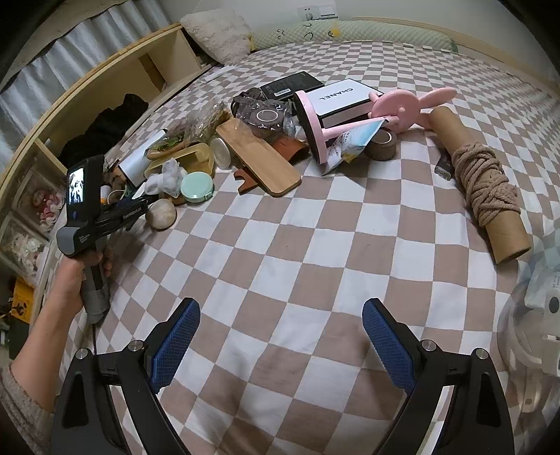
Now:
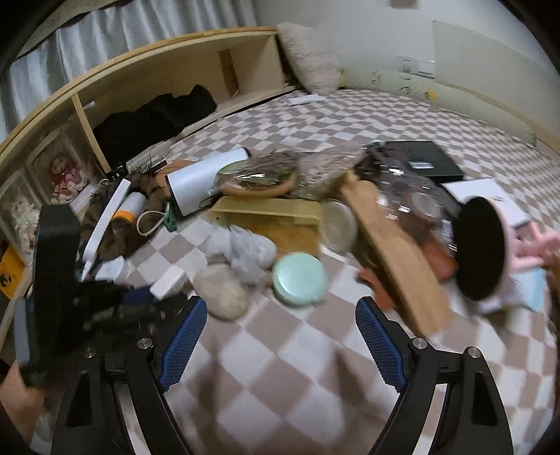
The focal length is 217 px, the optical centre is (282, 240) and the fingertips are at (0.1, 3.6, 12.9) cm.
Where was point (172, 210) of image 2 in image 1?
[129, 186]
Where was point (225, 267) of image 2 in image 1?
[160, 199]
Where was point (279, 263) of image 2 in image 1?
[183, 180]
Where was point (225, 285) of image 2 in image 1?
[160, 207]
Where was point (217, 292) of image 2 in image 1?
[156, 213]
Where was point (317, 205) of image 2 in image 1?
[205, 144]
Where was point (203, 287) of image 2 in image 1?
[150, 216]
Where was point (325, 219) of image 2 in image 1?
[214, 152]
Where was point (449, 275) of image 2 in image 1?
[299, 153]
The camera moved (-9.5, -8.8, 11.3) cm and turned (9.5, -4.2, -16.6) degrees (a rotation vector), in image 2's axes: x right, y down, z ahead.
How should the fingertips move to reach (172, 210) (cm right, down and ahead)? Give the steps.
Same point in image 1: (129, 186)
Lens distortion: too large to triangulate
Depth by eye ~ 28.0 cm
Right of the camera ~ -15.7 cm
Down from the camera ~ -4.3 cm
Offset = (right, down, depth) - fingertips = (-15.7, -4.3, 28.0) - (0.1, 3.6, 12.9) = (-15.8, -7.9, 15.1) cm
Between the fingers? no
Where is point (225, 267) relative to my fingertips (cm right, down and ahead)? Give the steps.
Same point in image 1: (160, 199)
Lens distortion: too large to triangulate
Depth by eye ~ 19.6 cm
Right of the camera ~ -5.3 cm
Down from the camera ~ 2.5 cm
Offset = (right, down, depth) - fingertips = (-5.3, 2.5, 19.6) - (0.1, 3.6, 12.9) = (-5.4, -1.1, 6.7) cm
Between the fingers? no
